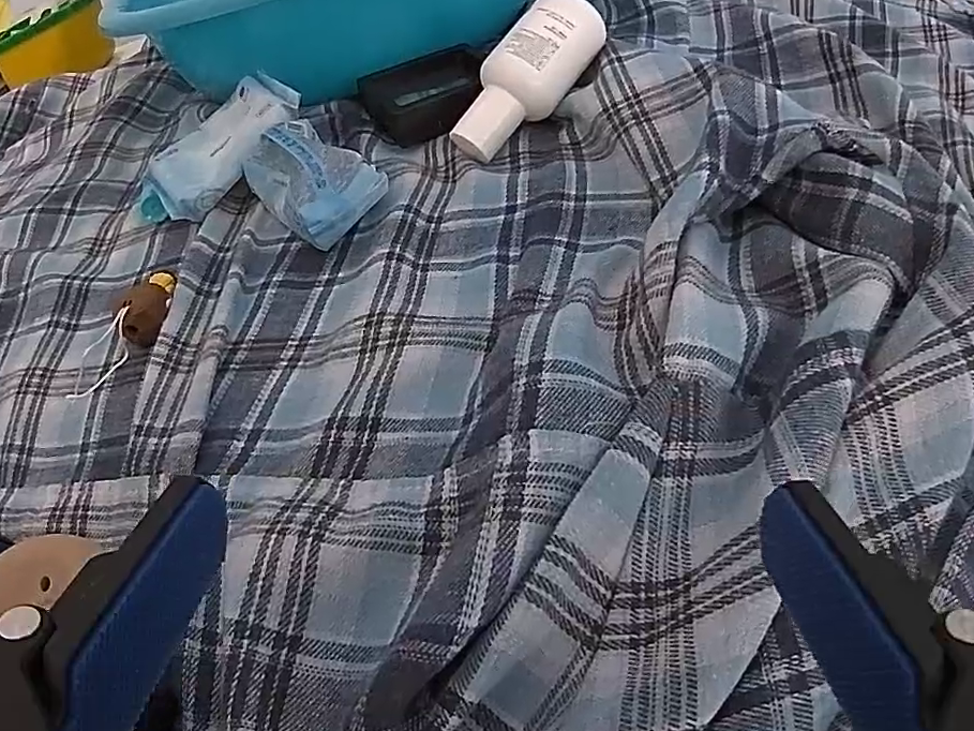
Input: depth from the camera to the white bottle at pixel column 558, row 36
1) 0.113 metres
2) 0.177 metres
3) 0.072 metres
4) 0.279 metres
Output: 4
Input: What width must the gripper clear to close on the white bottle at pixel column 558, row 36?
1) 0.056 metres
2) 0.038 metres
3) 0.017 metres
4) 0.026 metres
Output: 2
